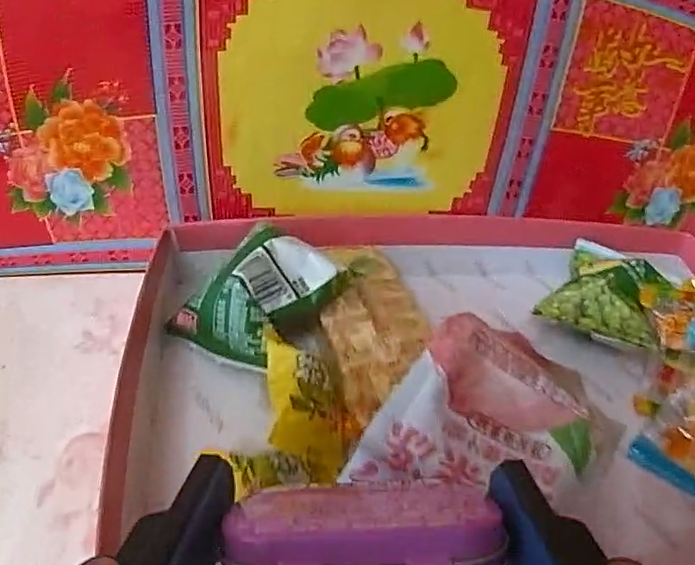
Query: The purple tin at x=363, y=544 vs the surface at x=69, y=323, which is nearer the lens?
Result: purple tin at x=363, y=544
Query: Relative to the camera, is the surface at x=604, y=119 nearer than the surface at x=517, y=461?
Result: No.
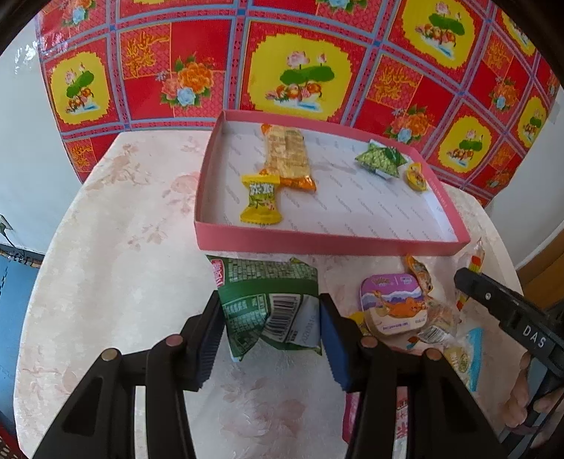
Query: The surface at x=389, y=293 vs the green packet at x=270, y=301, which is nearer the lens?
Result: green packet at x=270, y=301
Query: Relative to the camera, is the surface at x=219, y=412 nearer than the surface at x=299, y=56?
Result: Yes.
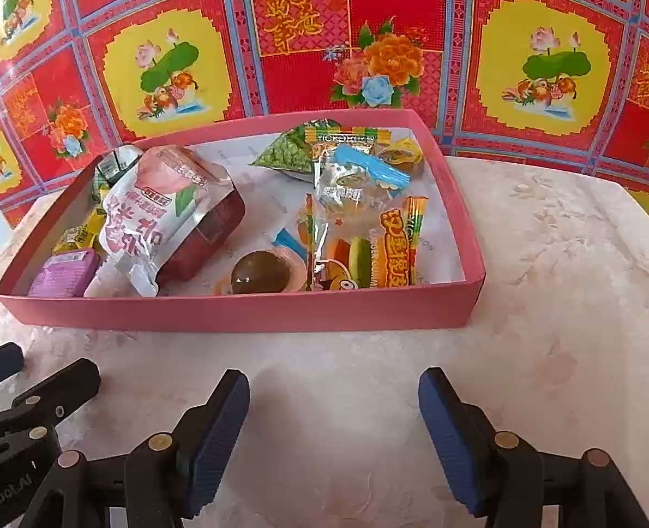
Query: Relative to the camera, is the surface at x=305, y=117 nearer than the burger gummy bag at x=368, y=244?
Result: No.
